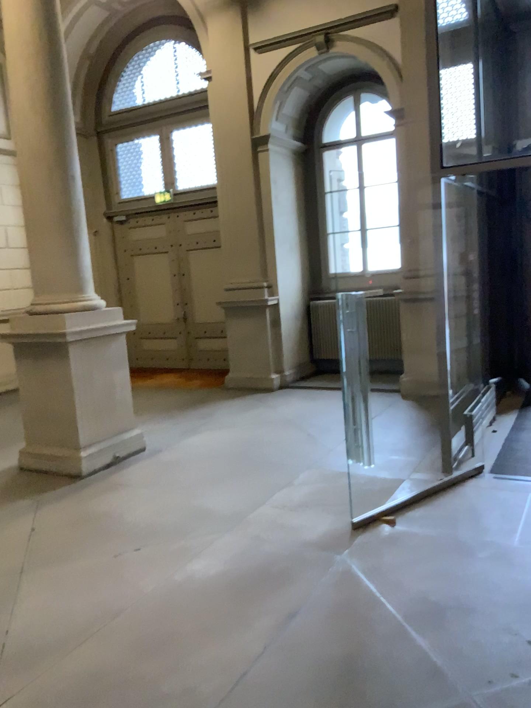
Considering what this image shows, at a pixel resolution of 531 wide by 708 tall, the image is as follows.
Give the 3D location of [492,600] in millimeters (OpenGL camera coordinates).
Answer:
(1122, -1235, -2951)

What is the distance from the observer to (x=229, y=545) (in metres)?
3.76

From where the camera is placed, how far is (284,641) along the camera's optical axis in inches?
108

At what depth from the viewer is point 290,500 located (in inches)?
173

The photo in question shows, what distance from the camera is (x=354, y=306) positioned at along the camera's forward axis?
12.4 ft

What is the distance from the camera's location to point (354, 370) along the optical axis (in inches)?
148

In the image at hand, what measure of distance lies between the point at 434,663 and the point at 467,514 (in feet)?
5.17

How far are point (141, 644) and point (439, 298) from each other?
125 inches

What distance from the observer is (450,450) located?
15.2 ft

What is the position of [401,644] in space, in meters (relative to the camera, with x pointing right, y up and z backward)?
(0.60, -1.31, -2.66)

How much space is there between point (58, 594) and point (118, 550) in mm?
536

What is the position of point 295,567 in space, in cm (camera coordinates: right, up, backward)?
(17, -124, -343)

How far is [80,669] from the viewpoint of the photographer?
8.71ft

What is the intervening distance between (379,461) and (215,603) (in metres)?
2.21

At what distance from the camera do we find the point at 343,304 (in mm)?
3771

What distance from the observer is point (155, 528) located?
13.4ft

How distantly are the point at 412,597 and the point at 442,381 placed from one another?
6.65 ft
